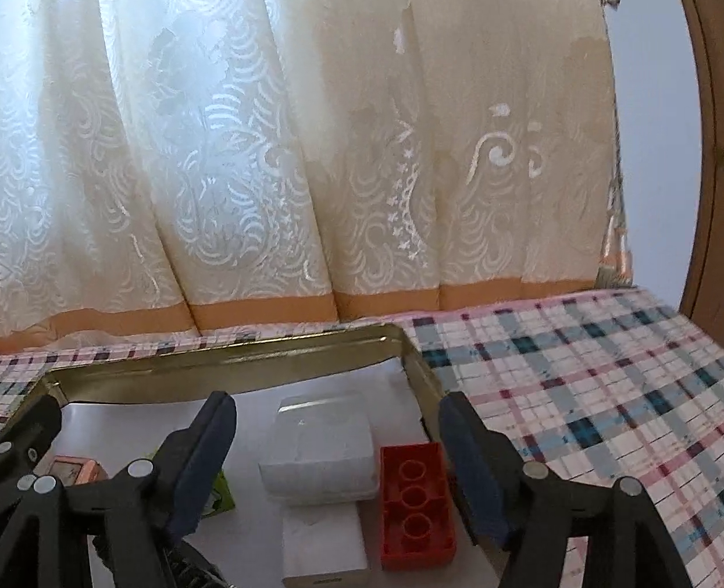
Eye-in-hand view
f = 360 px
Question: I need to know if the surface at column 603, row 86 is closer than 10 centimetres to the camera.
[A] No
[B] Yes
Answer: A

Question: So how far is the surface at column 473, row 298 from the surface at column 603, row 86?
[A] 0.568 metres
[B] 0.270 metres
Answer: B

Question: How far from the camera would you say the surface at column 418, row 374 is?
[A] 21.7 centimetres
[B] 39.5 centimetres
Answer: A

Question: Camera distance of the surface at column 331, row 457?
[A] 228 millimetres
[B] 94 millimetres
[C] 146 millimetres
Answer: C

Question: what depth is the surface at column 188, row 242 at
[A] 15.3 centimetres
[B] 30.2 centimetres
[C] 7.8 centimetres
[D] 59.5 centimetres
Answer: B

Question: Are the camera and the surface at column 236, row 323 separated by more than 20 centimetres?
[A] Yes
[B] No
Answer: A

